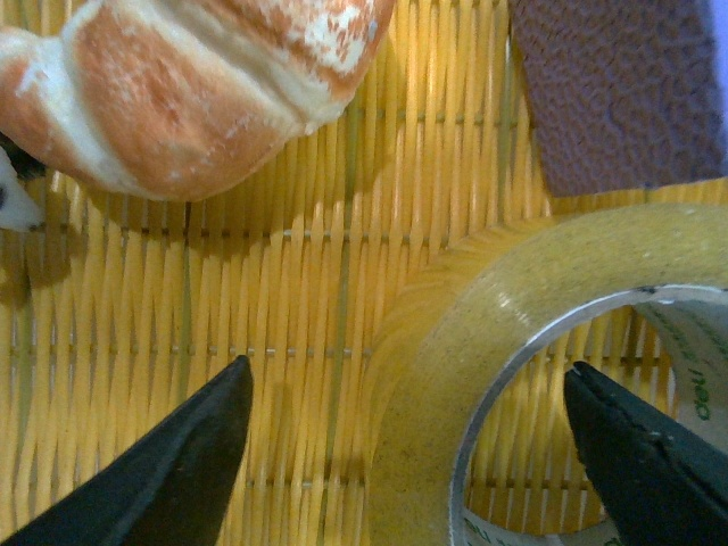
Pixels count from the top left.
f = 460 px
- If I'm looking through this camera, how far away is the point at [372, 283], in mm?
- roughly 131 millimeters
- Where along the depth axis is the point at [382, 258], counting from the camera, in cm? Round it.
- roughly 13 centimeters
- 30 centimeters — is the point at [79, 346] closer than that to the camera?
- yes
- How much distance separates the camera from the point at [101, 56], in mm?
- roughly 82 millimeters
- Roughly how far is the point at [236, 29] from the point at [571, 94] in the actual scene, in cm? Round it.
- roughly 7 centimeters
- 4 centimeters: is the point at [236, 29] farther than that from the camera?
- yes
